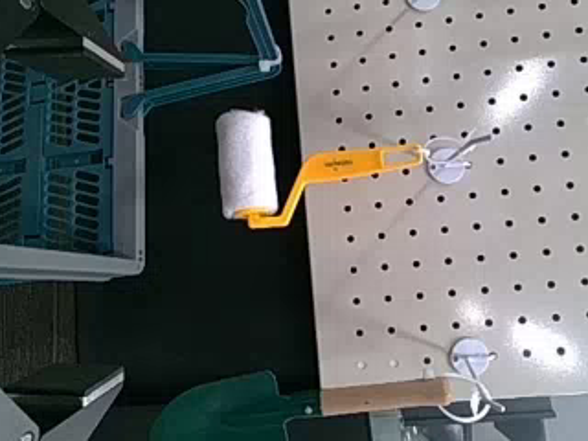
Estimate the camera's range to point (441, 285). I need it in cm. Answer: 35.0 cm
What depth does the camera see point (212, 164) at? I need it in cm. Answer: 41.6 cm
I'd like to know the distance between point (234, 236) and point (487, 217). I need it in cm. Answer: 24.2 cm
Quick one: point (495, 386) nearer the lens than point (111, 421)? True or false? Answer: True
What's the camera depth reading for point (96, 101)? I need it in cm. Answer: 31.4 cm
Ranking point (487, 217) and point (234, 236) by distance from the camera, which comes out farther? Answer: Point (234, 236)
